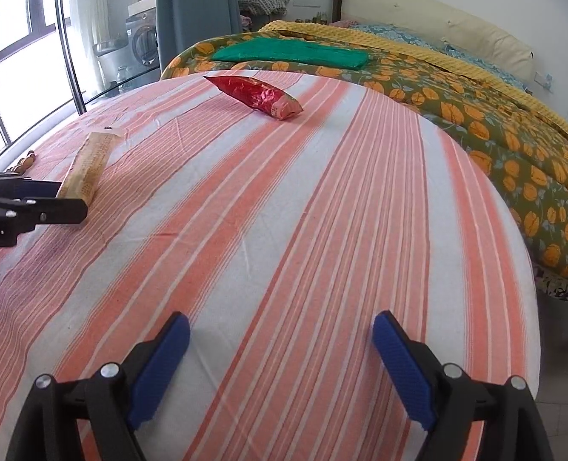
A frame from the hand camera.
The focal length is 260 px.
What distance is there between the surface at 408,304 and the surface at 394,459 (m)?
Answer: Straight line: 0.079 meters.
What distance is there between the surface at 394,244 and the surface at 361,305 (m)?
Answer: Straight line: 0.050 meters.
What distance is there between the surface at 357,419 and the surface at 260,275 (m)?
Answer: Straight line: 0.085 meters.
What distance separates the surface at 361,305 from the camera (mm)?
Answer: About 123 millimeters.
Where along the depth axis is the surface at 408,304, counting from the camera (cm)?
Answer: It's roughly 12.3 centimeters from the lens.
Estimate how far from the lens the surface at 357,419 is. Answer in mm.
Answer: Maybe 85 millimeters.
